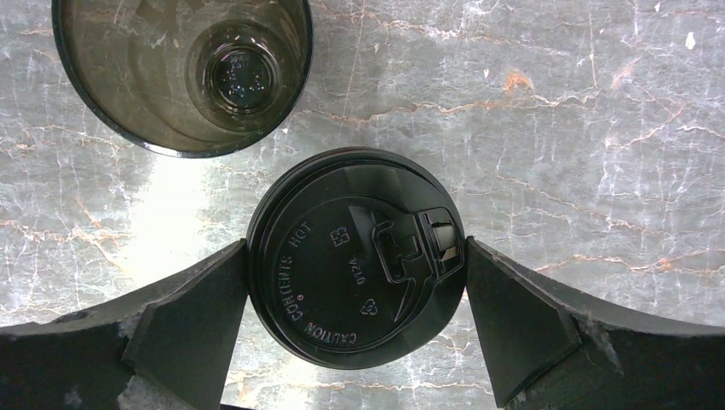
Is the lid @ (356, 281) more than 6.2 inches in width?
no
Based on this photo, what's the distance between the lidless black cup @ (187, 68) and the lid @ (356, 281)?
7 inches
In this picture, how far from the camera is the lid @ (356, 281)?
5 inches
